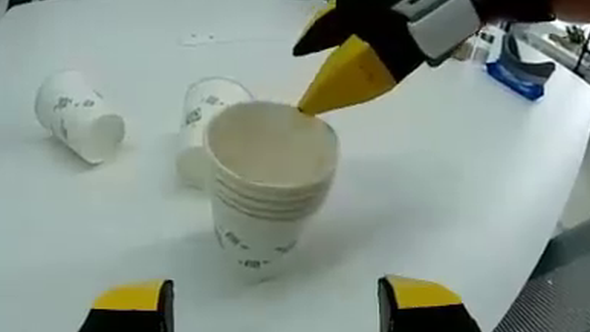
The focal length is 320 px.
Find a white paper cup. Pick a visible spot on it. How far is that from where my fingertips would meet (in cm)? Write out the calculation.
Where the fingertips would meet: at (267, 255), depth ~ 12.4 cm
White paper cup: at (210, 94), depth ~ 28.3 cm
Ahead = object depth - fingertip depth = 28.3 - 12.4 = 15.9 cm
Right of the fingertips ~ -5.4 cm
Down from the fingertips ~ -8.3 cm
Total distance = sqrt(ahead**2 + right**2 + down**2) = sqrt(15.9**2 + (-5.4)**2 + (-8.3)**2) = 18.7 cm
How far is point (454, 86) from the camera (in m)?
0.572
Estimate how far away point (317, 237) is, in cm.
25.0
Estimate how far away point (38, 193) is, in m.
0.234
